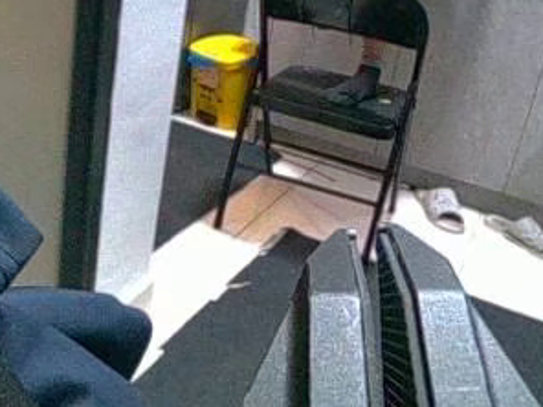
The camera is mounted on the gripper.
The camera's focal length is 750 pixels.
The point at (x=90, y=81) has a depth from the camera of 1.05 meters.
The range offset of the point at (x=421, y=44) beyond the point at (x=160, y=54) is 0.38 meters.
Looking through the camera, the point at (x=121, y=239) is about 1.25 meters away.
The depth of the point at (x=132, y=323) is 0.32 meters.
